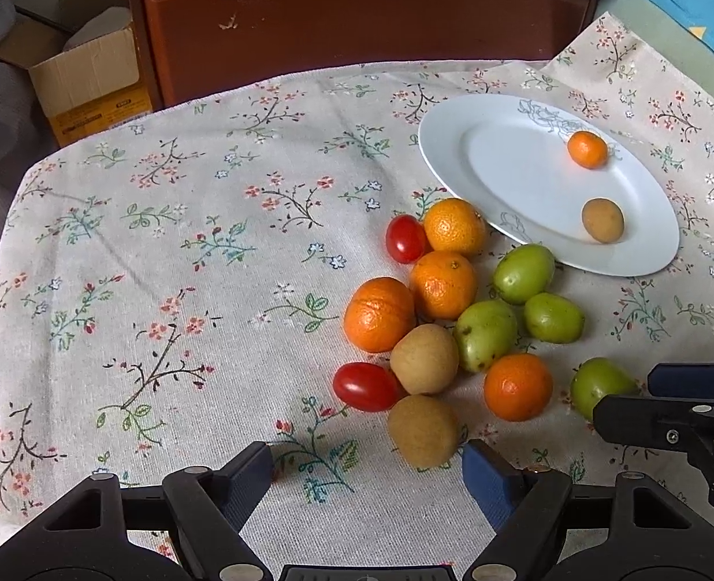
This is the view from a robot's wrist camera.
### Along the camera's depth axis, how much farther is the dark wooden cabinet at 357,10 than the flowered cloth at 183,270 in cm? Just the number.
9.2

### What's the camera depth reading for the white plate at 519,177 in cm? Just the number.
27.4

### What's the camera depth reading for the cardboard box at 85,85 in cm? Just the number.
35.8

### Order the spot at pixel 598,80 and the brown fruit at 424,430 by distance to the camera: which is closest?
brown fruit at 424,430

### Work out how far the cardboard box at 85,85 is from the dark wooden cabinet at 357,10. Use cm. Just the number.
29.0

